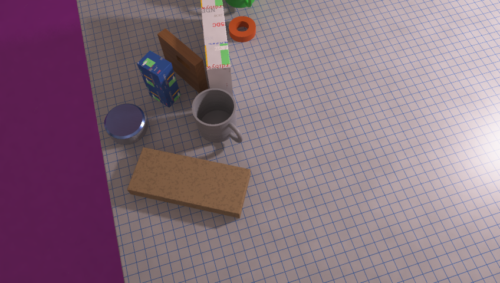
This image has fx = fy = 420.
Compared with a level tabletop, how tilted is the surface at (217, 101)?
around 88°
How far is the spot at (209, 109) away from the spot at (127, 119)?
around 6.8 inches
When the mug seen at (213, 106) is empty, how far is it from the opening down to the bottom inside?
around 3.0 inches
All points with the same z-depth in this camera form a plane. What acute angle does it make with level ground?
around 27°
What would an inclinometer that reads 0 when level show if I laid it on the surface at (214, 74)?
around 90°
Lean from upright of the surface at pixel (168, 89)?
around 0°
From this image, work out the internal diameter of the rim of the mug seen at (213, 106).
around 3.2 inches
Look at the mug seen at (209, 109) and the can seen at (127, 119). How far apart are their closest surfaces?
around 4.2 inches
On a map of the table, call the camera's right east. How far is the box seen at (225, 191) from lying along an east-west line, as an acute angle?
around 13°
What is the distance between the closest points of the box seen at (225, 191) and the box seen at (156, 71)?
around 4.5 inches
